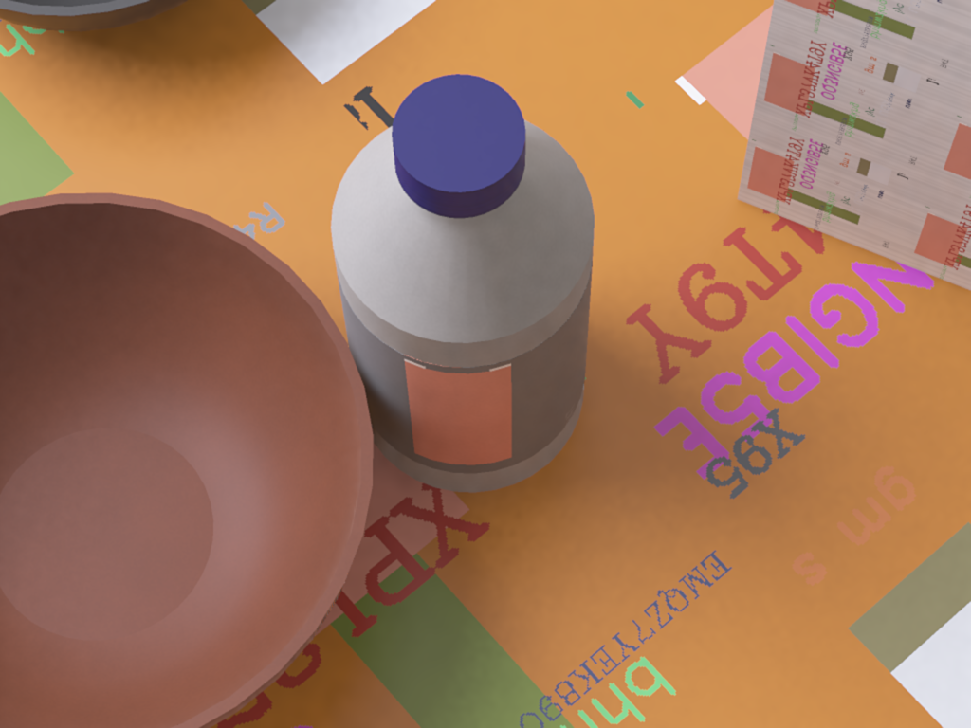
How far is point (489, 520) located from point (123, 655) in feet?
0.344

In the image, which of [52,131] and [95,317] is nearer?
[95,317]

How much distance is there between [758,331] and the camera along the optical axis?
67.8 centimetres

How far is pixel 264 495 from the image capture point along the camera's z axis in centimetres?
65.2

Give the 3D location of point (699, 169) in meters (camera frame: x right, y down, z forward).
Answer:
(0.062, -0.057, 0.699)

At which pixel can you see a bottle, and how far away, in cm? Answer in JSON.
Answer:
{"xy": [466, 286], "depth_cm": 55.7}

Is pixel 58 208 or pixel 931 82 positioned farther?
pixel 58 208

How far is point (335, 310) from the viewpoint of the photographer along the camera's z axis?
68.2 cm

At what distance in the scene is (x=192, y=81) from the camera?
2.337 feet

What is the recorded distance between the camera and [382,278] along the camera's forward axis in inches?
22.19

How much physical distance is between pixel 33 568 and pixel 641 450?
16.9 centimetres

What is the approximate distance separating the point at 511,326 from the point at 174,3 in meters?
0.180

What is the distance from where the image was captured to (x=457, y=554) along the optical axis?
653mm

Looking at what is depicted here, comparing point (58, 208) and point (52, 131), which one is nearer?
point (58, 208)

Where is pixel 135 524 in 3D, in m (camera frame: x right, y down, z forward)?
(-0.095, 0.044, 0.654)

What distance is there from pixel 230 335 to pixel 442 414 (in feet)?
0.252

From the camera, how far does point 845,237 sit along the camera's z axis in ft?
2.251

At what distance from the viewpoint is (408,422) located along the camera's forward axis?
2.043ft
